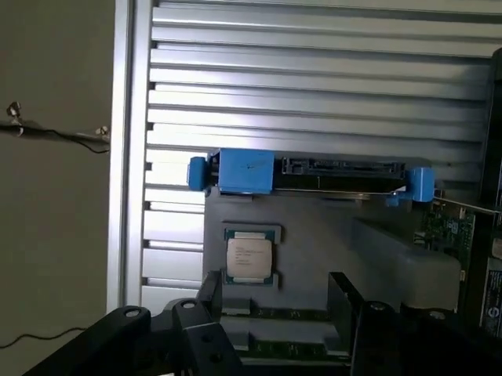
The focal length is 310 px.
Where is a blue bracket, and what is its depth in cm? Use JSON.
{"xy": [419, 176], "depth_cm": 14.0}
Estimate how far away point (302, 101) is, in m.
0.30
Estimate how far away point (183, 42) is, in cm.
29.9
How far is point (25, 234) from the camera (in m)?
1.18
